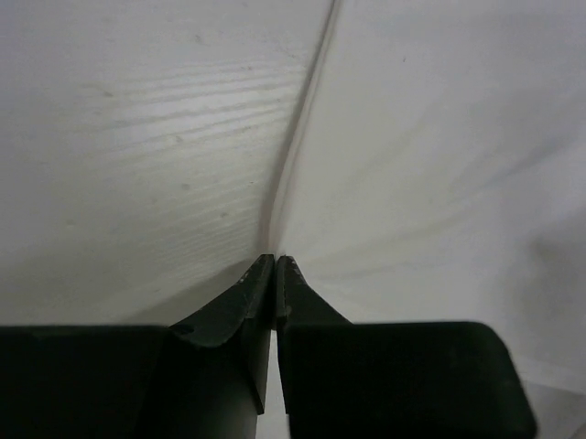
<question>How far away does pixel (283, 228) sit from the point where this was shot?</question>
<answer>Roughly 16.8 cm.</answer>
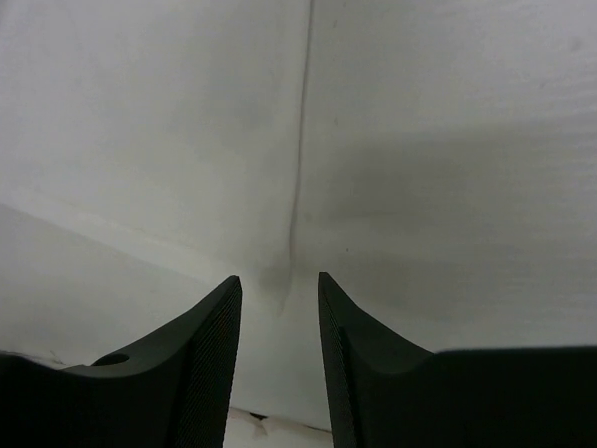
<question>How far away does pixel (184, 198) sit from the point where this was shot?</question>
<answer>Roughly 19.8 cm.</answer>
